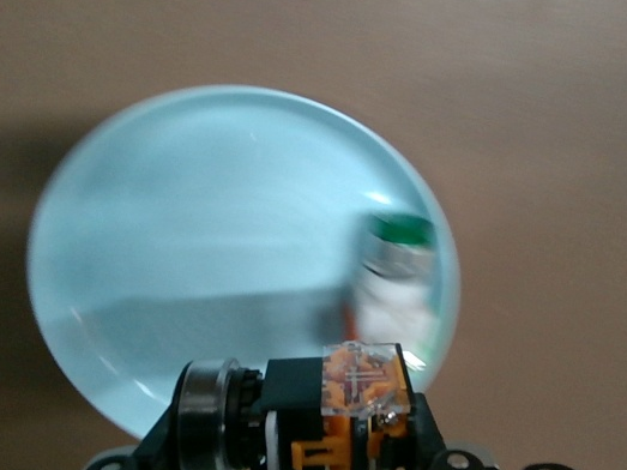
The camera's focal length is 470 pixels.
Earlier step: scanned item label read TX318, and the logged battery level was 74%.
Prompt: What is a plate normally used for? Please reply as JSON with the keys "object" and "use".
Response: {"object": "plate", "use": "holding or serving food"}

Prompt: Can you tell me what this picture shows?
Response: A light blue round plate sits on a brown surface with a blurry white item with a green top on it, and black and orange gripper parts are at the bottom edge.

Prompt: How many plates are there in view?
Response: Just one plate.

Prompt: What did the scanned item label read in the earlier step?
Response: The scanned item label read TX318.

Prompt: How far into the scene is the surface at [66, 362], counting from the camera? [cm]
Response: 21.8 cm

